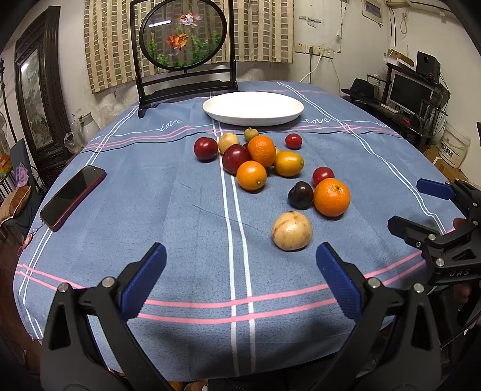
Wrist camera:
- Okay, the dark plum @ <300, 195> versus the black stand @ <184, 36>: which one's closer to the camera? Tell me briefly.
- Should be the dark plum.
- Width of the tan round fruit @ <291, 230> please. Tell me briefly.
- roughly 3.9 centimetres
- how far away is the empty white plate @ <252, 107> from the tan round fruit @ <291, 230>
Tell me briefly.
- The distance is about 41.2 centimetres.
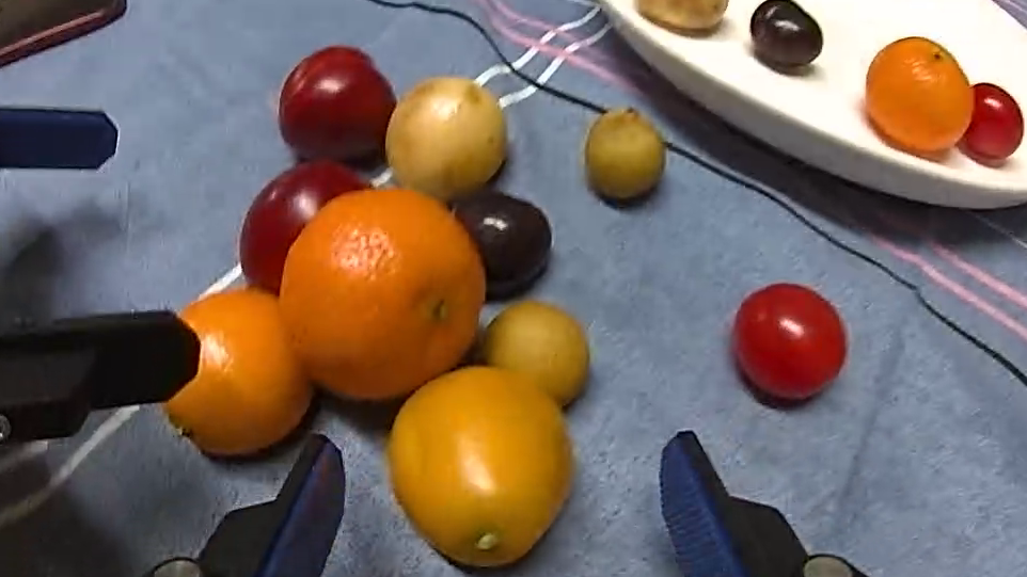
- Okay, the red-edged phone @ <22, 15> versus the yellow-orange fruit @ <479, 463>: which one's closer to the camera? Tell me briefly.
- Should be the yellow-orange fruit.
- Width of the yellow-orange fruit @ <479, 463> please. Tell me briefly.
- roughly 3.6 centimetres
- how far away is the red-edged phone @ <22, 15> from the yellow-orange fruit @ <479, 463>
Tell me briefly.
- The distance is about 37.8 centimetres.
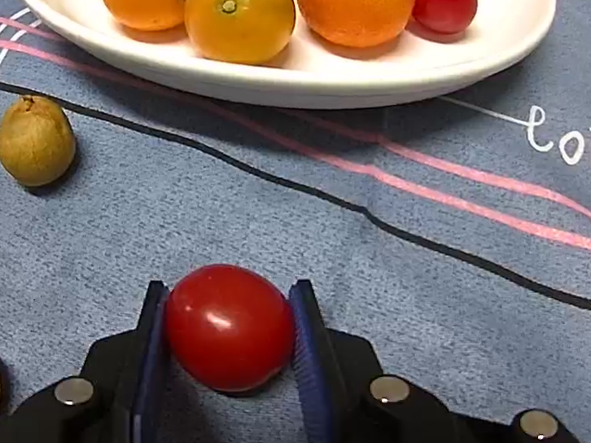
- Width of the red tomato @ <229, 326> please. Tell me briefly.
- roughly 3.0 centimetres
